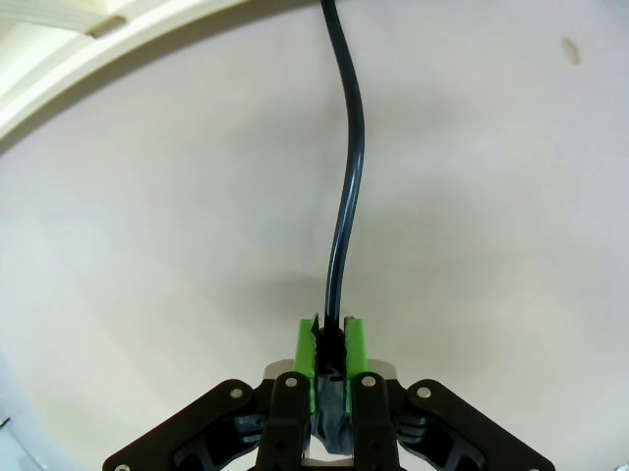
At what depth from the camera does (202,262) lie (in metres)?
0.213

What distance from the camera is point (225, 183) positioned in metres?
0.196

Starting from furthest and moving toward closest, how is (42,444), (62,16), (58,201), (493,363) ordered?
(42,444) → (58,201) → (493,363) → (62,16)

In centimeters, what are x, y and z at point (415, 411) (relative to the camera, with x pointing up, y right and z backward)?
(-4.8, 2.9, -9.2)

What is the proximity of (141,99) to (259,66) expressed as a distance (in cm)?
8.1

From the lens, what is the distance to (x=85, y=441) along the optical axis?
0.319m

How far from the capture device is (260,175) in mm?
191

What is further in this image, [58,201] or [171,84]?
[58,201]

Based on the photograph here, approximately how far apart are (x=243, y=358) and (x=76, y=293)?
155 mm

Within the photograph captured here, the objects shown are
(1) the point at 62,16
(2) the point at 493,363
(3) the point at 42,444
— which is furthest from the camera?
(3) the point at 42,444

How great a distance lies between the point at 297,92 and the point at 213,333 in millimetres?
160

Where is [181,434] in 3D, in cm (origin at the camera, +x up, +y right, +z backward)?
(-5.1, -3.6, -8.1)

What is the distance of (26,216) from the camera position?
0.238 metres

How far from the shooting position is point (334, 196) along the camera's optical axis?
7.37 inches

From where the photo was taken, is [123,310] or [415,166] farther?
[123,310]

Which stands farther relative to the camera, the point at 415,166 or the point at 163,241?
the point at 163,241

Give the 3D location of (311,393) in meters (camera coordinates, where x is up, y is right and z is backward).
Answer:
(-0.047, -0.001, -0.105)

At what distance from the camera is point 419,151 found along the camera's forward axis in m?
0.172

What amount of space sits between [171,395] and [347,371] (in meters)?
0.209

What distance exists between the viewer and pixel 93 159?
0.209 m

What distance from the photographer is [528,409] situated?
7.93 inches

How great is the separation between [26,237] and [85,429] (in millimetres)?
228

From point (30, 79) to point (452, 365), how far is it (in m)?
0.298
